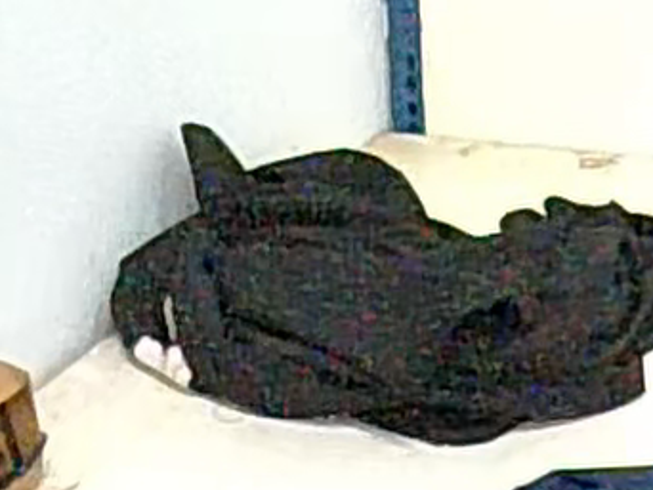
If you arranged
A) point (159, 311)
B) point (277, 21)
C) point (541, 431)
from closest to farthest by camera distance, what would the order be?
point (541, 431) → point (159, 311) → point (277, 21)

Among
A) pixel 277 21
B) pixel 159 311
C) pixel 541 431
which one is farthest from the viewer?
pixel 277 21

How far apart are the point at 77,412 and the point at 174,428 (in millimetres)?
71

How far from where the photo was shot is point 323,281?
0.944 m

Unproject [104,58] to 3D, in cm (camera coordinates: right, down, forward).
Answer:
(-16.4, -13.8, 100.6)

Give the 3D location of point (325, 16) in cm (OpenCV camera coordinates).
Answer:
(-0.1, -20.3, 122.4)

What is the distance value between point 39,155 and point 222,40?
0.709 ft

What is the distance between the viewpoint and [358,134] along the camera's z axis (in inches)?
50.18

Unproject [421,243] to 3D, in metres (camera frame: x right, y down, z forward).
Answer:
(0.067, -0.001, 0.986)

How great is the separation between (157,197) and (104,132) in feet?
0.230

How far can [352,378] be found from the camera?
900 millimetres

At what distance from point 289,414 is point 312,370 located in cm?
3.2

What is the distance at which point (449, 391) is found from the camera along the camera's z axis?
89.3 centimetres

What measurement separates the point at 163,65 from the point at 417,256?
25.1 centimetres

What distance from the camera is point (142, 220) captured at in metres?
1.028

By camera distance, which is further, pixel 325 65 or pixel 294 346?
pixel 325 65

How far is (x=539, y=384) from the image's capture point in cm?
89.5

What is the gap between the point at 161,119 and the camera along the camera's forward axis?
1.043 metres

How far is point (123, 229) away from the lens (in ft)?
3.327

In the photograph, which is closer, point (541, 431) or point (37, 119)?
point (541, 431)

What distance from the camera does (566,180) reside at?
120.3 cm

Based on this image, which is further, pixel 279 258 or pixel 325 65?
pixel 325 65

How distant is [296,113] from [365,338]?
33.2cm
